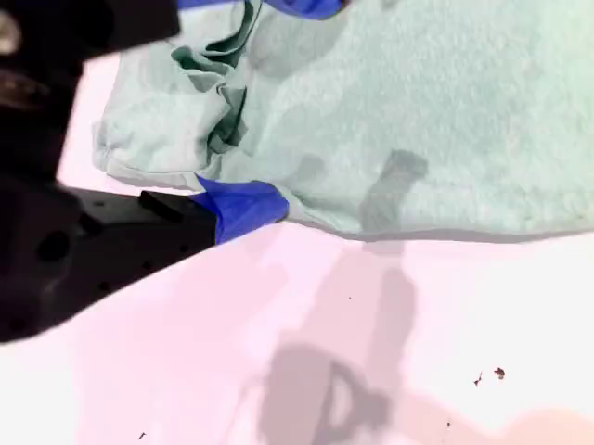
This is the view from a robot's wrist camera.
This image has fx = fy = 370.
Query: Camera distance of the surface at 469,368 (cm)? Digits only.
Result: 10.3
